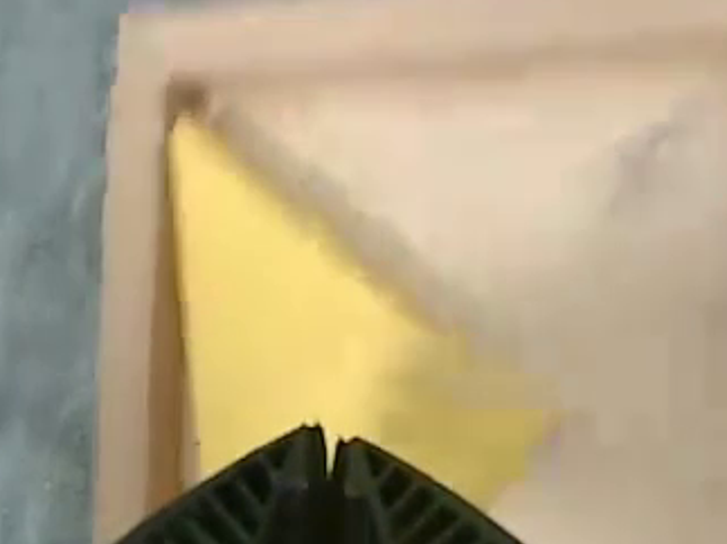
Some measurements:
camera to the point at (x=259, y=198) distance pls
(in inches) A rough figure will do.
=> 6in
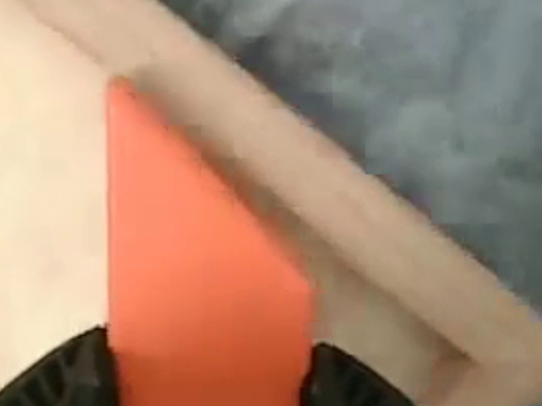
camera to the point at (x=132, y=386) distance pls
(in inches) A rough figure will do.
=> 5in
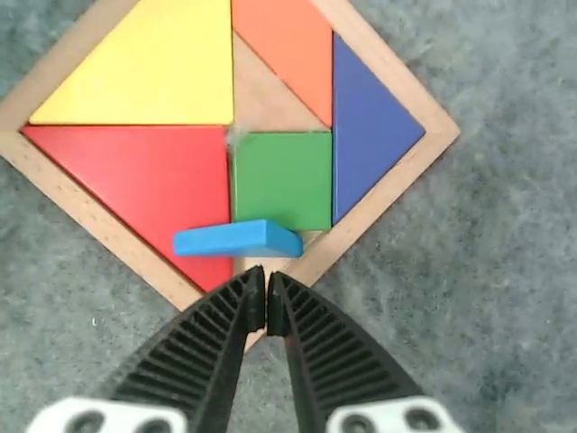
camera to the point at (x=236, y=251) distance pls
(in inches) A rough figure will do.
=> 6in
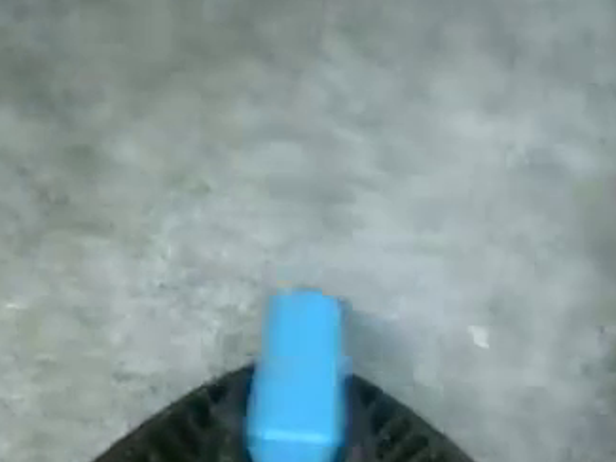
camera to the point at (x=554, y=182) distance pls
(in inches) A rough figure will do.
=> 4in
